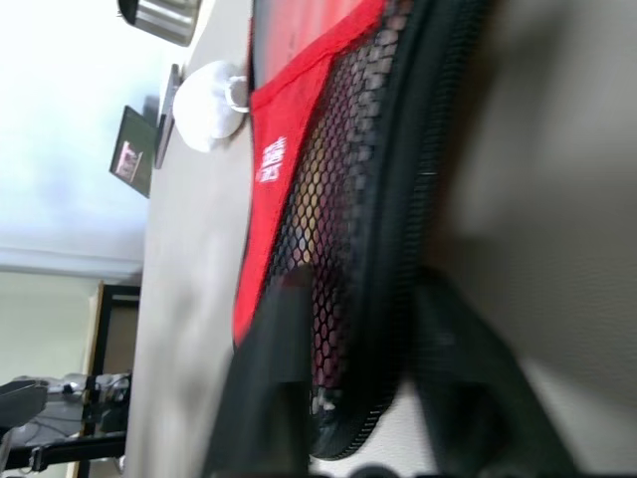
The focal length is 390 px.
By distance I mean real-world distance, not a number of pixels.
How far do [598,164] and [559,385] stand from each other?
0.04 metres

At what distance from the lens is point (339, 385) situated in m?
0.08

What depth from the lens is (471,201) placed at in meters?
0.09

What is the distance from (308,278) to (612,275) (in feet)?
0.19

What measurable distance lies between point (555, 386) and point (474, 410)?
24 mm

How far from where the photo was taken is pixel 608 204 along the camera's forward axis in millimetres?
71

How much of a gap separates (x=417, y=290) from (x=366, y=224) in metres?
0.02

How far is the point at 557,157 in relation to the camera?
0.08 meters

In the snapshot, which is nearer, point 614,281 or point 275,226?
point 614,281

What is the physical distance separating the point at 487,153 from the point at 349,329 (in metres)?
0.05

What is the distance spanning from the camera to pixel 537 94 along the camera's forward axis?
0.08 metres

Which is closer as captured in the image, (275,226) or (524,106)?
(524,106)

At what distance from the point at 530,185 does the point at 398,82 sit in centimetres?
3.6

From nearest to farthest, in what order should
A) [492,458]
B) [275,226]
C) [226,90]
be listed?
[492,458]
[275,226]
[226,90]

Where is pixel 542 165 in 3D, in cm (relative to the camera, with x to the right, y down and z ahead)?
(4.8, -1.6, 8.1)

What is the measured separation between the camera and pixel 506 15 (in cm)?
9.1

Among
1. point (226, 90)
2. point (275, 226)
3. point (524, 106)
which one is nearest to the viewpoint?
point (524, 106)

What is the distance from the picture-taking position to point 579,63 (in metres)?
0.08

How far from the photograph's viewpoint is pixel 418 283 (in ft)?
0.25

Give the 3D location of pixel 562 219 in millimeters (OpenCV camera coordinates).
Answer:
(49, -4, 77)

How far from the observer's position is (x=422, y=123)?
76mm

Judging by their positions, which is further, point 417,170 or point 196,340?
point 196,340

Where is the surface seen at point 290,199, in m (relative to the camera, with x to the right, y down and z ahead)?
(-0.008, -0.014, 0.130)
